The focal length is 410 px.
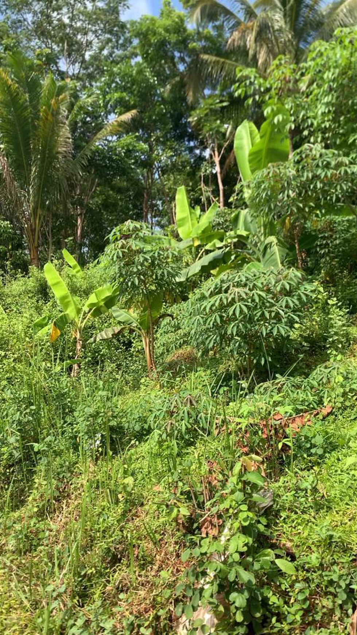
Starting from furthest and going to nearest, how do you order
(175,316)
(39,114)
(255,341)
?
(39,114)
(175,316)
(255,341)

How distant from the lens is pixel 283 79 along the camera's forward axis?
5043mm

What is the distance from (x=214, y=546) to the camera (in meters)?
1.68

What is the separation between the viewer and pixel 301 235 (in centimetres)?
554

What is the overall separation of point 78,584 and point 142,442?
41.7 inches

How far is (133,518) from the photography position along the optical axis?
2.22 metres

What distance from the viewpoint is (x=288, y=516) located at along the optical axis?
2.00m

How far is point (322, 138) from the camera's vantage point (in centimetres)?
480

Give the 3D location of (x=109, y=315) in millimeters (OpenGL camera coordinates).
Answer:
(-970, 33, -5734)

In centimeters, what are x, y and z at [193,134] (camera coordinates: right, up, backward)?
(53, 662, -1475)

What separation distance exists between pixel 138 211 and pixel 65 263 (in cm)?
736

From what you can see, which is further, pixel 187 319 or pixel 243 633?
pixel 187 319

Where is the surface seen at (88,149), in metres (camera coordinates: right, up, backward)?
(-2.41, 4.47, -10.86)

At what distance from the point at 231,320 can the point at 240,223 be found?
9.34 feet

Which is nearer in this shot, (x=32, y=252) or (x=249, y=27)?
(x=32, y=252)

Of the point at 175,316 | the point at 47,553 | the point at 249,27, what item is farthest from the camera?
the point at 249,27

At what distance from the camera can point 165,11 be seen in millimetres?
12211

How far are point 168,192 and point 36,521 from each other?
525 inches

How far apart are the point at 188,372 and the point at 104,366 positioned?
130 cm

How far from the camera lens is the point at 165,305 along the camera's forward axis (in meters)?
5.41

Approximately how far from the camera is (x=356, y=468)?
2137 mm

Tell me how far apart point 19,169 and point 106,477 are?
8.04 metres
